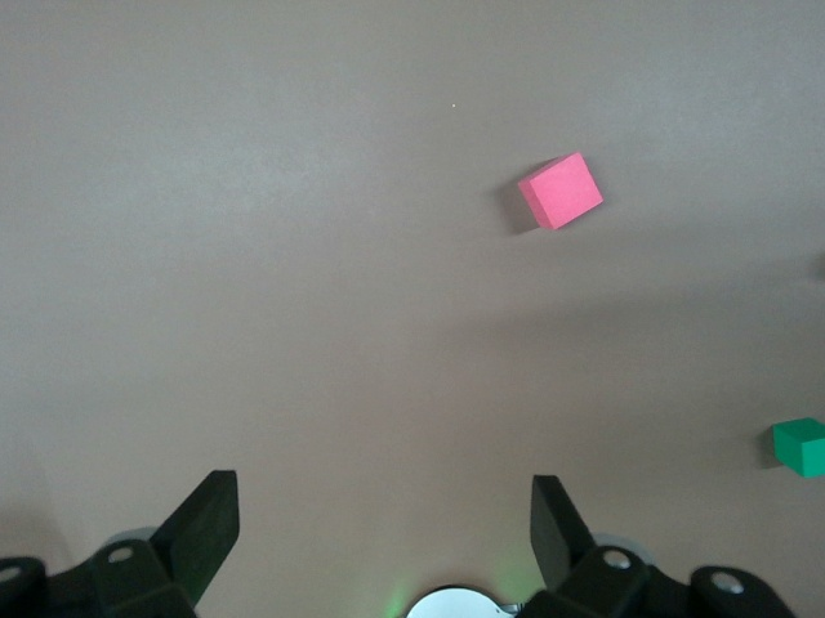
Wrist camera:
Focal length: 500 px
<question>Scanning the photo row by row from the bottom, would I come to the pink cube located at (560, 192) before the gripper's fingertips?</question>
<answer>no</answer>
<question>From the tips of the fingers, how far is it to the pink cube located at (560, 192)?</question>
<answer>17.1 in</answer>
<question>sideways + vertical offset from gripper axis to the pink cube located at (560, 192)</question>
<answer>6.3 in to the right, 6.2 in up</answer>
